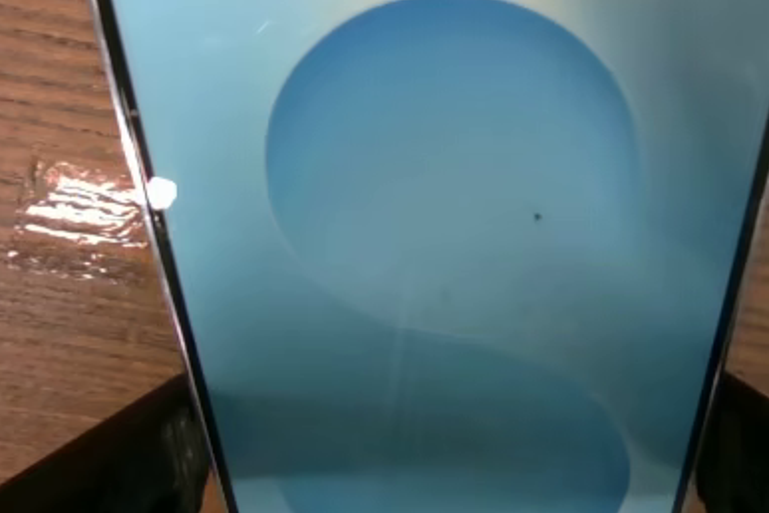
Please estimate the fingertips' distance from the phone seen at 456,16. 5.8 cm, roughly.
